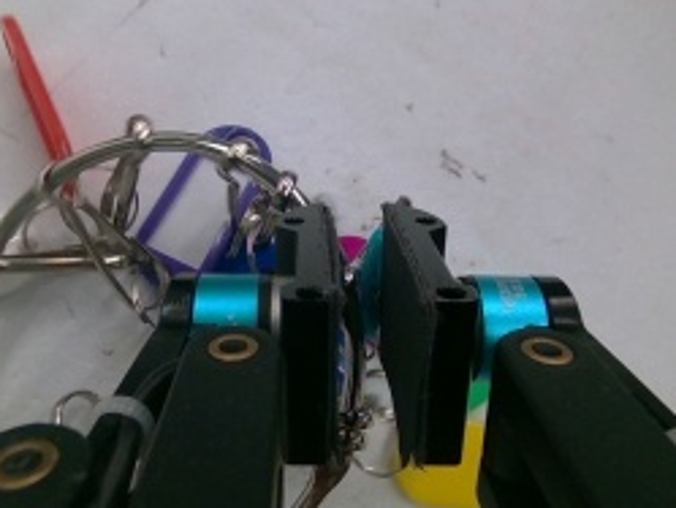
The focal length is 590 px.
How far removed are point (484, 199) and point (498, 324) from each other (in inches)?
3.98

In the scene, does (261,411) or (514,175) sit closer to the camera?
(261,411)

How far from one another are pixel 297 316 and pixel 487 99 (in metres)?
0.134

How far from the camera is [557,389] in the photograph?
0.214ft

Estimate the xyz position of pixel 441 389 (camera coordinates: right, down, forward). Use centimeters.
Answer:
(1.4, 1.8, 8.2)

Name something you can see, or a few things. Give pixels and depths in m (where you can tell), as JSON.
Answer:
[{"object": "big wire ring", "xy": [14, 267]}, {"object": "yellow tag", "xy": [435, 484], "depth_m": 0.149}, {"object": "red tag", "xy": [31, 85], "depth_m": 0.137}]

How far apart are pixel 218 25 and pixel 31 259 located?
0.084m

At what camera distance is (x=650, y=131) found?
20.6cm

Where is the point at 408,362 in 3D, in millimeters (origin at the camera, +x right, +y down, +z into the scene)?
(10, 16, 88)

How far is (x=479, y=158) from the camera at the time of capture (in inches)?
7.13

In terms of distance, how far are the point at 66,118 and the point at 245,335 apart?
10.5cm

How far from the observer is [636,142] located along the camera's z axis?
202mm

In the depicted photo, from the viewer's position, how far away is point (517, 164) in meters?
0.185

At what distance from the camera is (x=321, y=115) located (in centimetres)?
16.9

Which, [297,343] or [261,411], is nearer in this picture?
[261,411]

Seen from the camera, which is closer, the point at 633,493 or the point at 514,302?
the point at 633,493

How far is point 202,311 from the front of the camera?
82mm

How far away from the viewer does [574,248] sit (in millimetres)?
182
